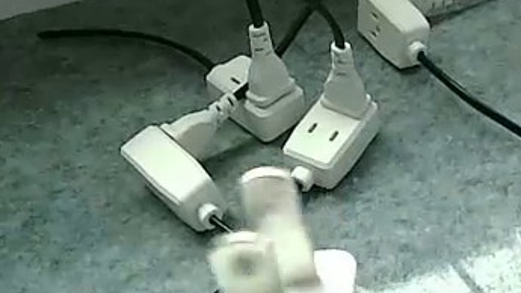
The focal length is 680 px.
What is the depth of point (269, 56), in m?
0.32
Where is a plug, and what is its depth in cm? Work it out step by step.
Location: (326, 144)
Edge pixels: (306, 189), (360, 78)
Size in pixels = √((360 − 306)² + (189 − 78)²) = 123 px
Actual size ≈ 5.8 cm
Distance = focal length × actual size ÷ size in pixels = 680 × 5.8 ÷ 123 = 32.1 cm
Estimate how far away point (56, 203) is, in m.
0.32
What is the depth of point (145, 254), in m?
0.30
